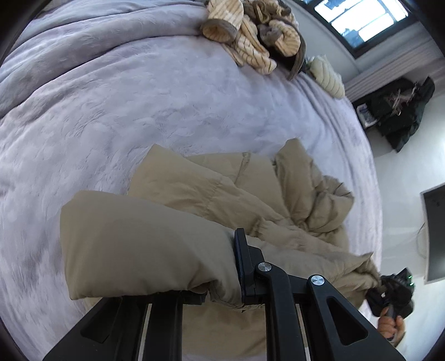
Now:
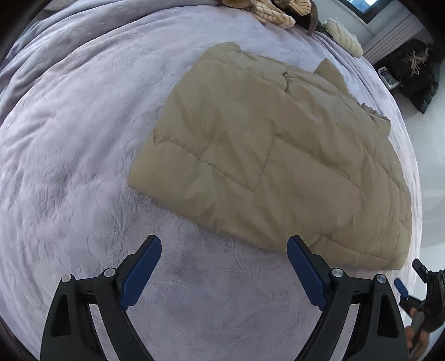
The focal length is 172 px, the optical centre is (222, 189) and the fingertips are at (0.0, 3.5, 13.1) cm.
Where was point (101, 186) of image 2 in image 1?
[64, 285]
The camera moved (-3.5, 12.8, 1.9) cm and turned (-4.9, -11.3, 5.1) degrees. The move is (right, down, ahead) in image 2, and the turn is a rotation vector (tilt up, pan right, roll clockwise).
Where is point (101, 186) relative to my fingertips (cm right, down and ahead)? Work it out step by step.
Match in image 1: (64, 285)
Lens distortion: too large to triangulate
Depth ≈ 14.4 cm
Right of the camera ≈ -12.4 cm
Down from the camera ≈ -0.3 cm
Offset = (right, down, depth) − fingertips = (-12.4, -0.3, 14.4) − (0.0, 3.5, 13.1) = (-12.4, -3.8, 1.3) cm
Would the fingertips close on that exact spot? no
